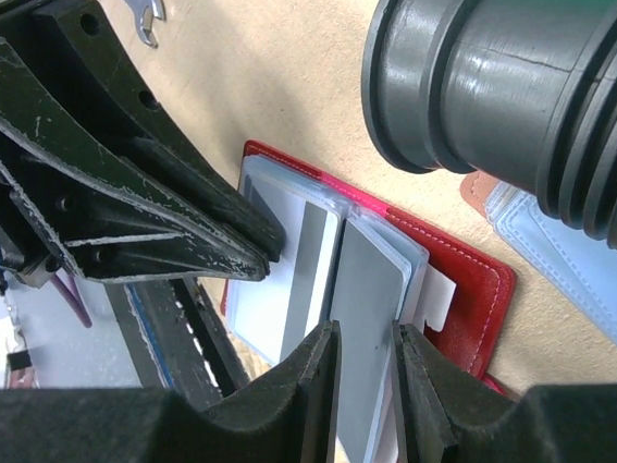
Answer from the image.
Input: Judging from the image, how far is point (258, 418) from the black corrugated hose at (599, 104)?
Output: My estimate is 69 mm.
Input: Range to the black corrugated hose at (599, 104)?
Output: Around 65 mm.
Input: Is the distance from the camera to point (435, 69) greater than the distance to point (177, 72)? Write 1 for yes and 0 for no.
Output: 0
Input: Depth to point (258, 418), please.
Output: The depth is 72 mm.
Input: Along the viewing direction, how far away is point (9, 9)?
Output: Depth: 186 mm.
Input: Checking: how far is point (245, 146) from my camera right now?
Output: I'd estimate 261 mm.
